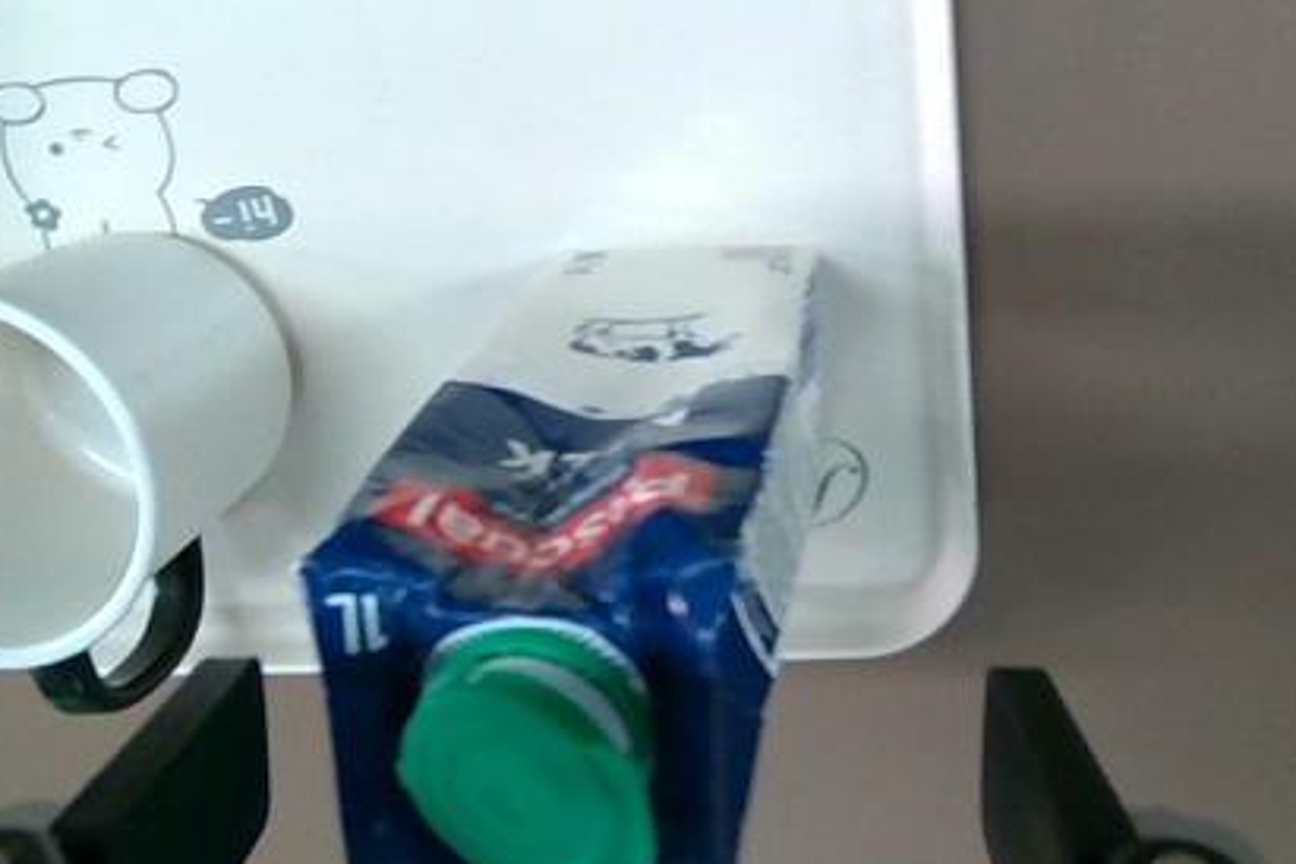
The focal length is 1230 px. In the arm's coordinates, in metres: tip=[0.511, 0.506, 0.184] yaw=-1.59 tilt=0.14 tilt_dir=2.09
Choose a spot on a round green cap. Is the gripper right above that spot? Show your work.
Round green cap: pixel (531, 729)
Spot straight below the gripper: (637, 698)
Offset right in the picture ≈ -0.010 m
Offset up in the picture ≈ 0.005 m, ignoring height (the point only appears below the landing spot because of the viewpoint)
Picture right, in the arm's axes = (cos(yaw), sin(yaw)) = (cos(-1.59), sin(-1.59)) = (-0.019, -1.000)
Picture up, in the arm's axes = (-sin(yaw), cos(yaw)) = (1.000, -0.019)
Move = offset right × picture right + offset up × picture up = -0.010 × (-0.019, -1.000) + 0.005 × (1.000, -0.019) = (0.005, 0.010) m
Goal = tip + move = (0.511, 0.506) + (0.005, 0.010) = (0.516, 0.516) m
Length of the move = √(0.005² + 0.010²) = 0.011 m
Lined up (within 0.02 m)? 0.011 < 0.02, so yes
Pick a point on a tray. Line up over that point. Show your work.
Tray: pixel (417, 105)
Spot straight below the gripper: (637, 698)
Offset right in the picture ≈ -0.092 m
Offset up in the picture ≈ 0.067 m
Picture right, in the arm's axes = (cos(yaw), sin(yaw)) = (cos(-1.59), sin(-1.59)) = (-0.019, -1.000)
Picture up, in the arm's axes = (-sin(yaw), cos(yaw)) = (1.000, -0.019)
Move = offset right × picture right + offset up × picture up = -0.092 × (-0.019, -1.000) + 0.067 × (1.000, -0.019) = (0.069, 0.091) m
Goal = tip + move = (0.511, 0.506) + (0.069, 0.091) = (0.580, 0.597) m
Length of the move = √(0.069² + 0.091²) = 0.114 m
Lined up before the move (within 0.02 m)? 0.114 ≥ 0.02, so no
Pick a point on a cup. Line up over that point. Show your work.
Cup: pixel (11, 446)
Spot straight below the gripper: (637, 698)
Offset right in the picture ≈ -0.210 m
Offset up in the picture ≈ -0.027 m, ignoring height (the point only appears above the landing spot because of the viewpoint)
Picture right, in the arm's axes = (cos(yaw), sin(yaw)) = (cos(-1.59), sin(-1.59)) = (-0.019, -1.000)
Picture up, in the arm's axes = (-sin(yaw), cos(yaw)) = (1.000, -0.019)
Move = offset right × picture right + offset up × picture up = -0.210 × (-0.019, -1.000) + (-0.027) × (1.000, -0.019) = (-0.023, 0.211) m
Goal = tip + move = (0.511, 0.506) + (-0.023, 0.211) = (0.488, 0.717) m
Length of the move = √((-0.023)² + 0.211²) = 0.212 m
Lined up before the move (within 0.02 m)? 0.212 ≥ 0.02, so no
